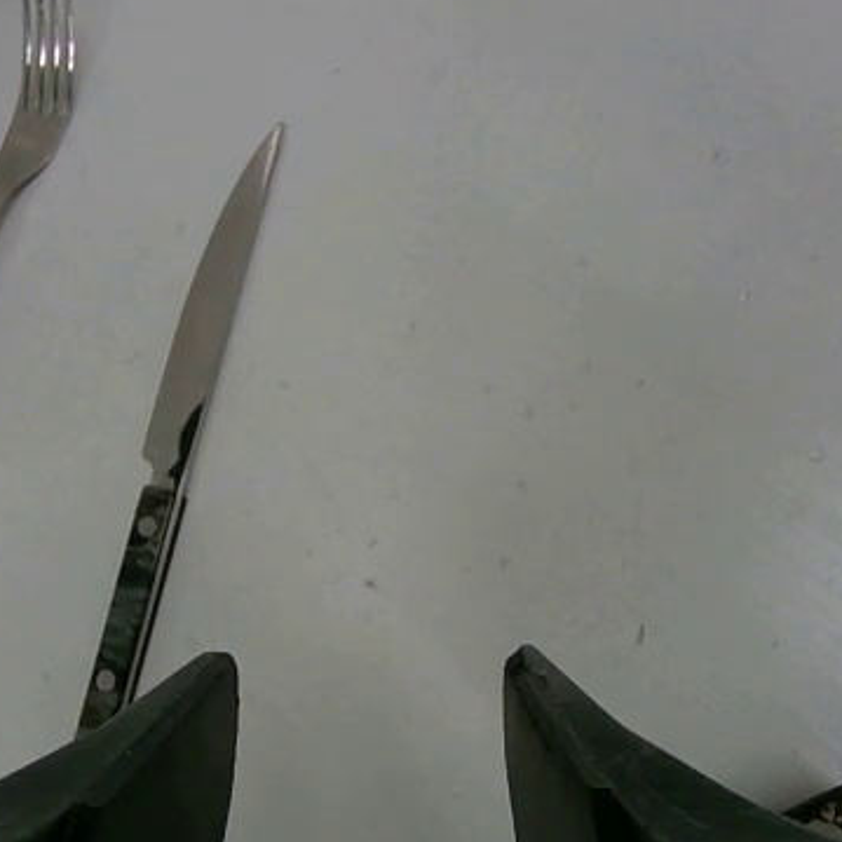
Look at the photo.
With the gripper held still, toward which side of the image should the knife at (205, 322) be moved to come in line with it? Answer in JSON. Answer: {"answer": "right"}
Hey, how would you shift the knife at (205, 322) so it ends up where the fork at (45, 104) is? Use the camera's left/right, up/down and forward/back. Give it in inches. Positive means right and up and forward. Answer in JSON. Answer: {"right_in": -2.5, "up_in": 3.4, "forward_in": 1.5}
